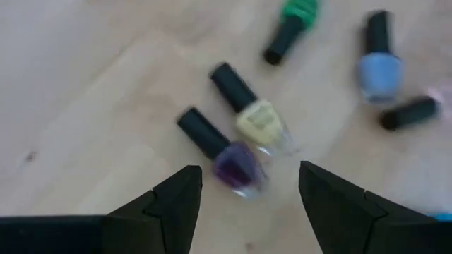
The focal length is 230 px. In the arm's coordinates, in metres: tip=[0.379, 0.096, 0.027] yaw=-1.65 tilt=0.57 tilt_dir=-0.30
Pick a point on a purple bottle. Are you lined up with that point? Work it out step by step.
Purple bottle: at (237, 168)
Where the gripper would land: (244, 169)
Gap right in the image ≈ -0.003 m
Gap up in the image ≈ 0.001 m
Image right, in the arm's axes = (cos(yaw), sin(yaw)) = (cos(-1.65), sin(-1.65)) = (-0.079, -0.997)
Image up, in the arm's axes = (-sin(yaw), cos(yaw)) = (0.997, -0.079)
Move = gap right * image right + gap up * image up = -0.003 * (-0.079, -0.997) + 0.001 * (0.997, -0.079) = (0.001, 0.003) m
Goal = tip + move = (0.379, 0.096) + (0.001, 0.003) = (0.380, 0.099) m
Length of the move = sqrt(0.001^2 + 0.003^2) = 0.003 m
Lined up (within 0.02 m)? 0.003 < 0.02, so yes
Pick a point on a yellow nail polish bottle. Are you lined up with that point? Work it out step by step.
Yellow nail polish bottle: at (261, 125)
Where the gripper would land: (244, 169)
Gap right in the image ≈ 0.013 m
Gap up in the image ≈ 0.026 m
Image right, in the arm's axes = (cos(yaw), sin(yaw)) = (cos(-1.65), sin(-1.65)) = (-0.079, -0.997)
Image up, in the arm's axes = (-sin(yaw), cos(yaw)) = (0.997, -0.079)
Move = gap right * image right + gap up * image up = 0.013 * (-0.079, -0.997) + 0.026 * (0.997, -0.079) = (0.025, -0.015) m
Goal = tip + move = (0.379, 0.096) + (0.025, -0.015) = (0.404, 0.081) m
Length of the move = sqrt(0.025^2 + (-0.015)^2) = 0.029 m
Lined up (within 0.02 m)? 0.029 >= 0.02, so no
